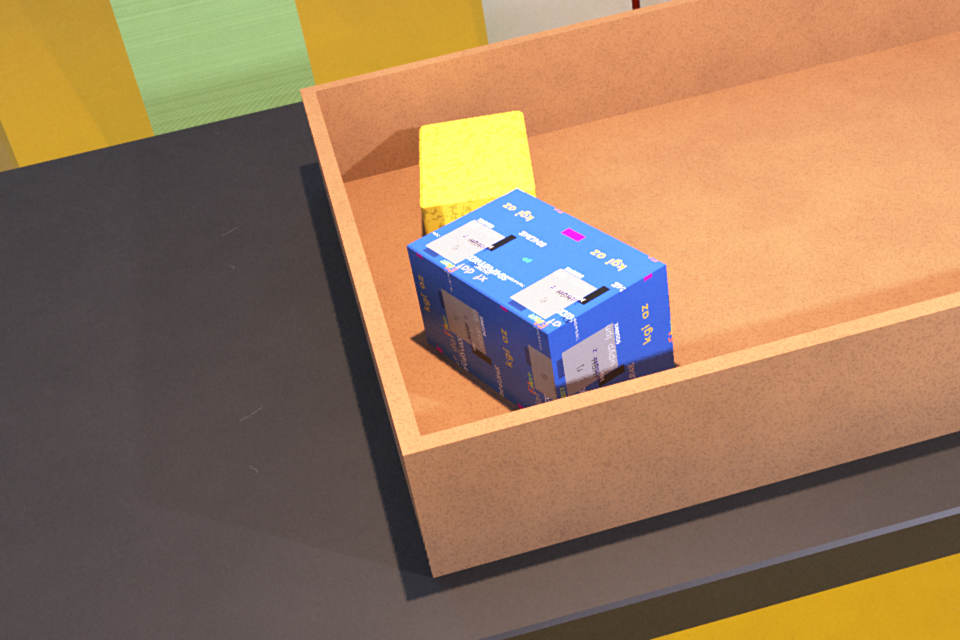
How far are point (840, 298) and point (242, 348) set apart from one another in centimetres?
34.5

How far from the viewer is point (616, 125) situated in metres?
0.92

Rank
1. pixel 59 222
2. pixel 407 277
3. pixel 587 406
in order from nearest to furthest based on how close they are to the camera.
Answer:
pixel 587 406, pixel 407 277, pixel 59 222

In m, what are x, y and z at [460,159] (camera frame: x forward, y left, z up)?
(0.828, 0.012, 0.103)

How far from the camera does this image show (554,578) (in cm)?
58.2

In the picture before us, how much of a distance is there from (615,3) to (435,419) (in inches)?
50.47

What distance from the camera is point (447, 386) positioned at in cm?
70.3

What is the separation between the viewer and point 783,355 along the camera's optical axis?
1.864ft

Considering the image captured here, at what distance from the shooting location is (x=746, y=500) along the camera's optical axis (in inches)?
23.74

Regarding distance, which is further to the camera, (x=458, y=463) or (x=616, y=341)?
(x=616, y=341)

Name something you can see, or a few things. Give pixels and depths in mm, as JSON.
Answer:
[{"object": "box", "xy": [541, 301], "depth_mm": 636}]

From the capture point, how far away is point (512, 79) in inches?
35.33

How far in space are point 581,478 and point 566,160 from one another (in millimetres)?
357

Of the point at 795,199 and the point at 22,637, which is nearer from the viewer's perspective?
the point at 22,637

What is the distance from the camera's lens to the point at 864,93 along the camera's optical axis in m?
0.90

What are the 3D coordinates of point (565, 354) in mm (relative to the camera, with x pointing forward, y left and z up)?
(628, -42, -17)

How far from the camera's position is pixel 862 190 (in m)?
0.80

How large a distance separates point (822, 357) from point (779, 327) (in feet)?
0.42
